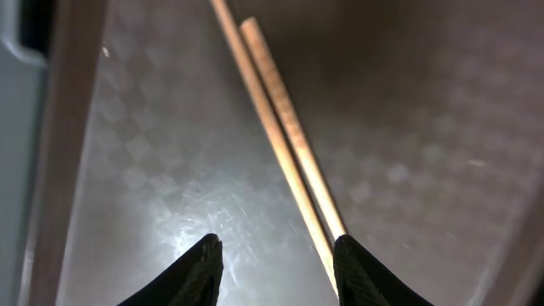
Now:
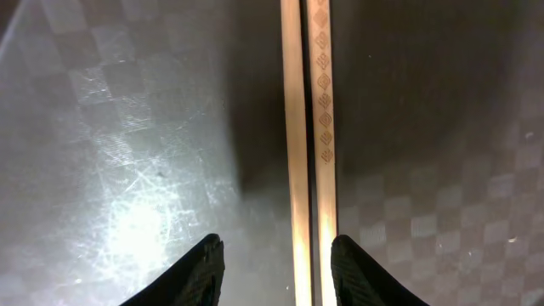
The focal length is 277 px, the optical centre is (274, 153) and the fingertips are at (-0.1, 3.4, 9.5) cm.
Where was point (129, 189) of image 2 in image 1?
[181, 207]
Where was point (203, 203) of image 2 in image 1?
[231, 202]
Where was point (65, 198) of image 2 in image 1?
[143, 224]
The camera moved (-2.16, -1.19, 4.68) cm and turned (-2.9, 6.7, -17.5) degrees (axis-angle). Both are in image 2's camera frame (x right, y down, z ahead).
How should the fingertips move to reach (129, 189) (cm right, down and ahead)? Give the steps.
Same point in image 1: (181, 207)
Lens distortion: small
Corrected for the turn = (181, 207) rotated by (2.9, -6.7, 17.5) degrees = (134, 158)
Shift in y = 158 - 189 = -31 px
Pixels from centre = 158 - 153 = 5 px
Depth = (focal length * move down - pixels from centre * move ahead) / shift = (277 * (-1.19) - 5 * 4.68) / (-31) = (-329.63 - 23.4) / (-31) = -353.03 / (-31) = 11.4 cm
Right of the camera = (x - centre x) * depth / focal length = (129 - 274) * 11.4 / 277 = -6.0 cm
Down from the camera = (y - centre y) * depth / focal length = (189 - 153) * 11.4 / 277 = 1.5 cm
Offset = (right, down, depth) - fingertips = (-6.0, 1.5, 11.4) - (-0.1, 3.4, 9.5) = (-5.9, -1.9, 1.9) cm
Between the fingers? no
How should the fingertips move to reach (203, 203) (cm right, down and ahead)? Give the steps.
Same point in image 1: (231, 202)
Lens distortion: small
Corrected for the turn = (231, 202) rotated by (2.9, -6.7, 17.5) degrees = (187, 169)
Shift in y = 169 - 203 = -34 px
Pixels from centre = 169 - 153 = 16 px
Depth = (focal length * move down - pixels from centre * move ahead) / shift = (277 * (-1.19) - 16 * 4.68) / (-34) = (-329.63 - 74.88) / (-34) = -404.51 / (-34) = 11.9 cm
Right of the camera = (x - centre x) * depth / focal length = (203 - 274) * 11.9 / 277 = -3.1 cm
Down from the camera = (y - centre y) * depth / focal length = (203 - 153) * 11.9 / 277 = 2.1 cm
Offset = (right, down, depth) - fingertips = (-3.1, 2.1, 11.9) - (-0.1, 3.4, 9.5) = (-3.0, -1.3, 2.4) cm
Between the fingers? no
